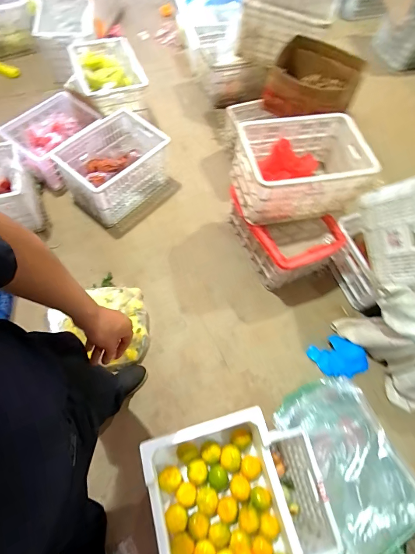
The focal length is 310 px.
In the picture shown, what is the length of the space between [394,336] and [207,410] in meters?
0.82

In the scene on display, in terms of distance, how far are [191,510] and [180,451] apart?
0.16m

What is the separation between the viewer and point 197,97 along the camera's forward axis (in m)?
2.01

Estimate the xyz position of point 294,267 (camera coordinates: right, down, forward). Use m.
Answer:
(0.376, -0.042, 1.333)

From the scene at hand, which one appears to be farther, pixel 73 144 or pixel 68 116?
pixel 68 116

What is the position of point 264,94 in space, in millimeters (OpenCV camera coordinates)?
(304, -975, 1661)

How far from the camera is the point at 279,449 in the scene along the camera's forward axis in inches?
47.04

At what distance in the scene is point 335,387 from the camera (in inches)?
51.25

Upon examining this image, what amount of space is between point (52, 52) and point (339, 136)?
179.7 centimetres

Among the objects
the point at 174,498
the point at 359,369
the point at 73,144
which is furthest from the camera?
the point at 73,144

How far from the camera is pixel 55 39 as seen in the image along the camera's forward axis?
1836 millimetres

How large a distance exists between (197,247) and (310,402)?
2.910ft

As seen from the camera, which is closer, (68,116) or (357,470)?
(357,470)

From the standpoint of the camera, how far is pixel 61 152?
1.46 meters

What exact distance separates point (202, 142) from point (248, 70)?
1.740 ft

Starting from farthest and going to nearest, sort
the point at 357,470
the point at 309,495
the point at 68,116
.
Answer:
the point at 68,116, the point at 357,470, the point at 309,495

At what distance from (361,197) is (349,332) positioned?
0.60 metres

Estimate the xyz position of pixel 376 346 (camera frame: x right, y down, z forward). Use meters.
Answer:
(0.727, 0.297, 1.335)

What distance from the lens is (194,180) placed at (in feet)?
5.85

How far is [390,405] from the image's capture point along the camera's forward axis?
1329 mm

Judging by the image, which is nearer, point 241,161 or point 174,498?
point 174,498

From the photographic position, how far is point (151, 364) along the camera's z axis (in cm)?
135.7

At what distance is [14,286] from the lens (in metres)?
0.45
